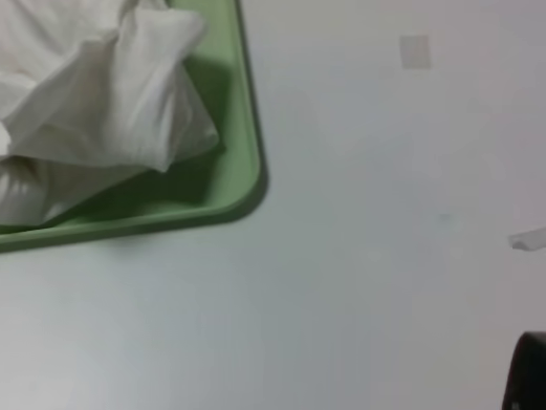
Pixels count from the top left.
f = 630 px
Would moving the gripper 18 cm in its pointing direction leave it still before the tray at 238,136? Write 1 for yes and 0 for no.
1
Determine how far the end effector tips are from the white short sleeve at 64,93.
Estimated at 23.7 cm.
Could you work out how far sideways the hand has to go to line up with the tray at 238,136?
1.3 cm right to line up with the tray at 238,136.
